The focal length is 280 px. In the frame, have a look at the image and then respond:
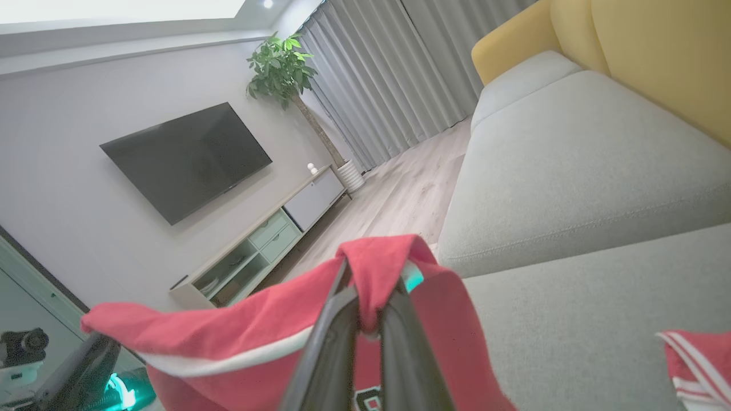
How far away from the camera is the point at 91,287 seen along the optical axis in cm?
169.1

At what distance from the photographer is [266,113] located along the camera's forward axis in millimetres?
3224

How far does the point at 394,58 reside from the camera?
3.333 meters

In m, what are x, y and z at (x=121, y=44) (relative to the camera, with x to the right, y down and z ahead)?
(-2.012, -1.513, 2.204)

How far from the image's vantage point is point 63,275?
63.72 inches

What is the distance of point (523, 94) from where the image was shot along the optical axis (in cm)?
132.9

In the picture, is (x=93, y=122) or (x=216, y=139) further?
(x=216, y=139)

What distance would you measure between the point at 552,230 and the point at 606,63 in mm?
1151

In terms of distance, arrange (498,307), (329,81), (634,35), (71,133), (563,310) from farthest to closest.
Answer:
(329,81) → (71,133) → (634,35) → (498,307) → (563,310)

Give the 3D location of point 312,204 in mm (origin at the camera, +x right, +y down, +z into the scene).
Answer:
(-547, -248, 2862)

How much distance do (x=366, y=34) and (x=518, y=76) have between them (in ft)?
7.505

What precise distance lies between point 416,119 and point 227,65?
7.439 ft

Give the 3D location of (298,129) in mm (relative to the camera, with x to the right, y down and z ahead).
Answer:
(-845, -1234, 3515)

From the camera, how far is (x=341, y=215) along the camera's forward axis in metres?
3.043

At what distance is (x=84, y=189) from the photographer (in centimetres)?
180.2

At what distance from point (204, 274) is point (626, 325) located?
2.260m

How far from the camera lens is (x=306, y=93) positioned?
12.536 feet

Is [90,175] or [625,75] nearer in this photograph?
[625,75]

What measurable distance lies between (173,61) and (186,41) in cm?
28.3

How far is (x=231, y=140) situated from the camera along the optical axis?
2.684 metres

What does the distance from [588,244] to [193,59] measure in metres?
3.503

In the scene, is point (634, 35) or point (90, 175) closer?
point (634, 35)

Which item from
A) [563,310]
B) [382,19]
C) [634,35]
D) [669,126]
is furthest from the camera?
[382,19]
